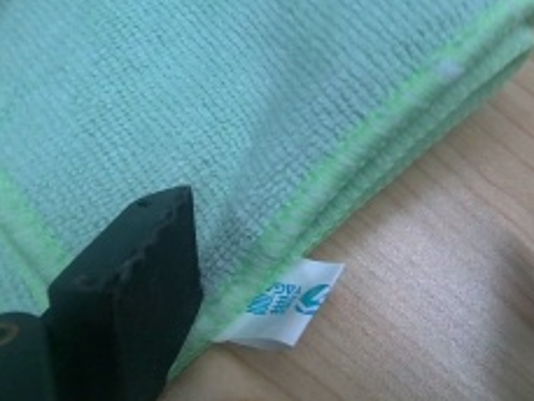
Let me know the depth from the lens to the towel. 10.2 cm
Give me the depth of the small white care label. 9.4 cm
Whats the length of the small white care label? 2.2 cm
